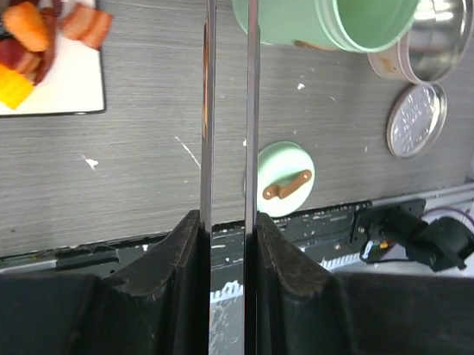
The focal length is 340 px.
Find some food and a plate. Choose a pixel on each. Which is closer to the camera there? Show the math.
Food: pixel (23, 21), depth ~ 24.2 cm
Plate: pixel (71, 90), depth ~ 30.8 cm
Comparison: 24.2 < 30.8
Answer: food
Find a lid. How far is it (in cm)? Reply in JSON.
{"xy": [417, 115], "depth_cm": 58.7}
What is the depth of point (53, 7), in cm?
25.2
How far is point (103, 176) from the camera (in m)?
0.37
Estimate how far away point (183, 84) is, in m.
0.38
